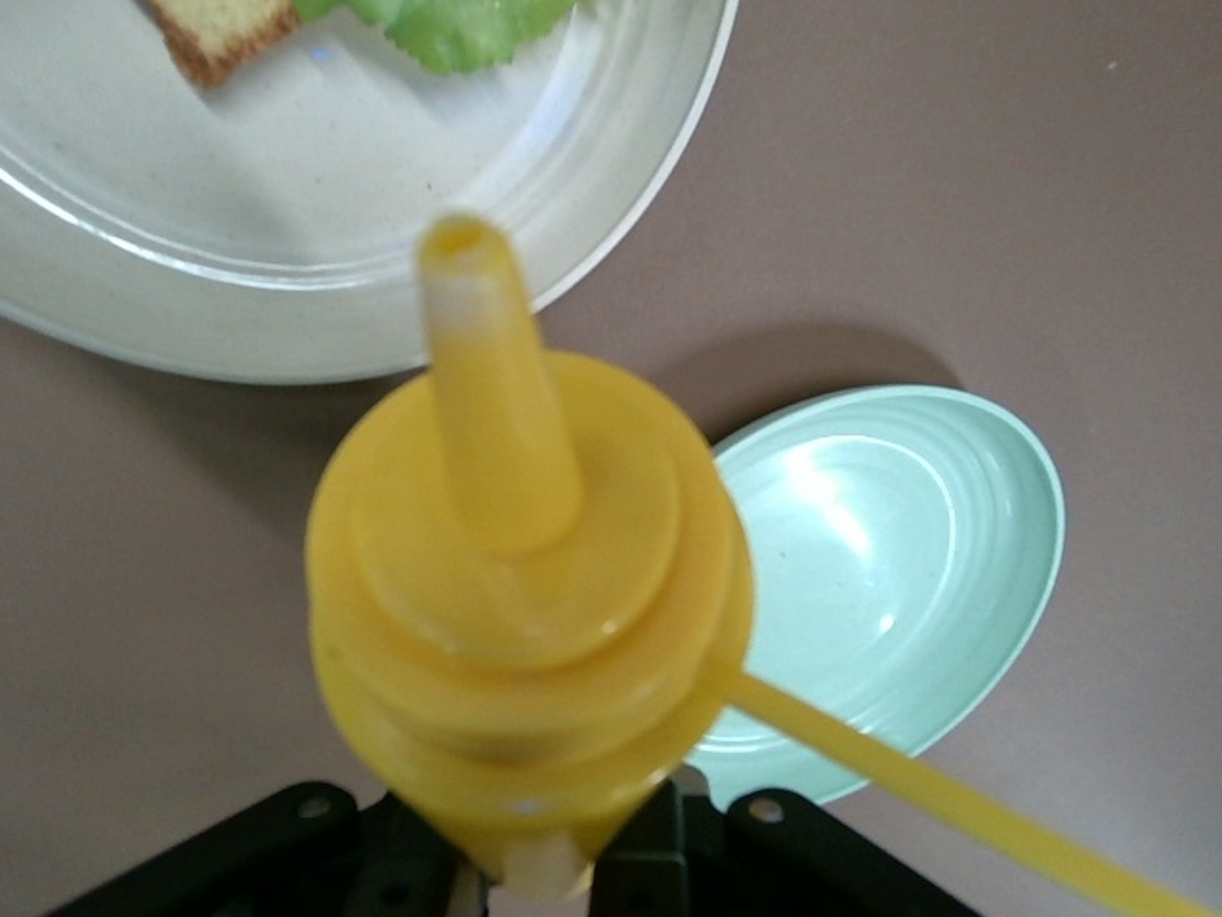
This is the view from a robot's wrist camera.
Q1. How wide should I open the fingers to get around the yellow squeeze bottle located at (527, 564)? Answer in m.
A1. In reality, the yellow squeeze bottle located at (527, 564) is 0.066m wide.

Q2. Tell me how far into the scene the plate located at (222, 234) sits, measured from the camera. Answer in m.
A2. The depth at the plate located at (222, 234) is 0.174m.

